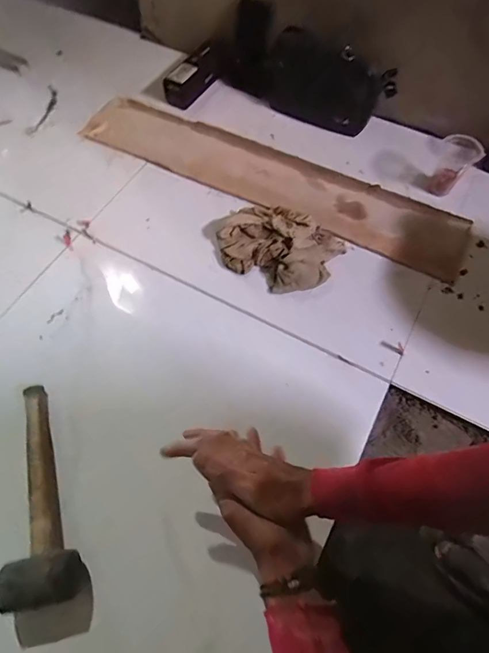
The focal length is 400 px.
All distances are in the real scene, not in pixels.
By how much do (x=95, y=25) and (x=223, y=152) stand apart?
0.61 m

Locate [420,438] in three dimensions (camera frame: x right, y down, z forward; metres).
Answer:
(0.259, 0.165, 0.586)

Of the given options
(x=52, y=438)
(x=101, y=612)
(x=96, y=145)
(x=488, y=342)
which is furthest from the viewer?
(x=96, y=145)

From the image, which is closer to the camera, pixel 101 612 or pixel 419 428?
pixel 101 612

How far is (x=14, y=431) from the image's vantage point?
58.0cm

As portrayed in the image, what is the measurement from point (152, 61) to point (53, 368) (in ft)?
2.58

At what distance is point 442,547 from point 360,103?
0.79 m

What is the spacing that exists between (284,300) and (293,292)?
2.1 centimetres

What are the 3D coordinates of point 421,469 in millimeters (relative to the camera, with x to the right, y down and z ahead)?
(165, 133, 372)

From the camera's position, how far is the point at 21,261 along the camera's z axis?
71.6 centimetres

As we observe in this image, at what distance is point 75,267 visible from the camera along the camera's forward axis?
0.70 m

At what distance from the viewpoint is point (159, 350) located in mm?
658

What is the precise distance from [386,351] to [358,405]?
10.4 centimetres

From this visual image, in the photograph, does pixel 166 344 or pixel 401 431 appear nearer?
pixel 401 431

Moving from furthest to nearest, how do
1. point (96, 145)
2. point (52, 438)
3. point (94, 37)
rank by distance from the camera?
point (94, 37) > point (96, 145) > point (52, 438)

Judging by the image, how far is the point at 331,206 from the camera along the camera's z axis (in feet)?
2.49

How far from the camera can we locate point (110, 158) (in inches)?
32.29

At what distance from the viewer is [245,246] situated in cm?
69.9

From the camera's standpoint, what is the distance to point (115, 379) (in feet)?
2.08

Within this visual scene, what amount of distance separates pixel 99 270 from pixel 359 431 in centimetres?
49.9

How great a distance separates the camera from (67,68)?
95.9cm

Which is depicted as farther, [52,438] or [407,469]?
[52,438]

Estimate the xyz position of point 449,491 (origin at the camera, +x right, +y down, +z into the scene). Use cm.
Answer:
(18.2, 14.7, 35.4)
